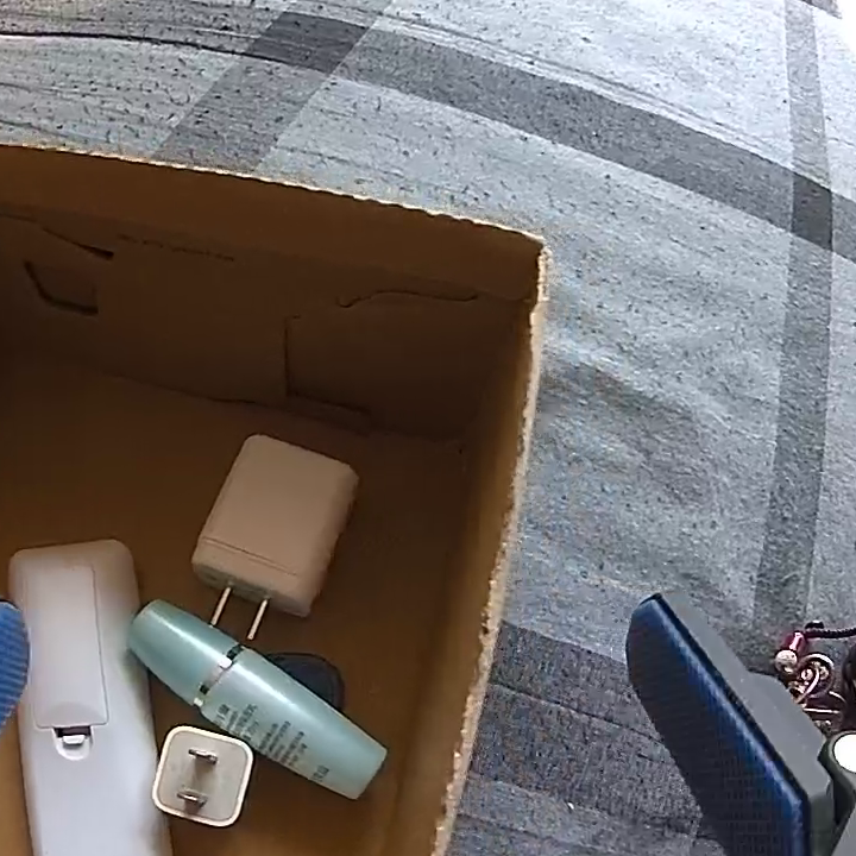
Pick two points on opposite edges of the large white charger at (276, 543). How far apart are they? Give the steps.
Actual size ≈ 4.1 cm
Endpoints: (208, 518), (328, 563)
Size in pixels = √((328 − 208)² + (563 − 518)²) = 128 px
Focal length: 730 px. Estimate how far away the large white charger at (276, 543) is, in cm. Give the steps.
Distance from the camera = focal length × actual size / size in pixels = 730 × 4.1 / 128 = 23.4 cm
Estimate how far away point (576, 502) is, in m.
0.26
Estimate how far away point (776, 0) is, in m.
0.44
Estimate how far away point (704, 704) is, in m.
0.08
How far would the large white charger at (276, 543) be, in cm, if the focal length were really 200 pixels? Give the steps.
Distance from the camera = focal length × actual size / size in pixels = 200 × 4.1 / 128 = 6.4 cm
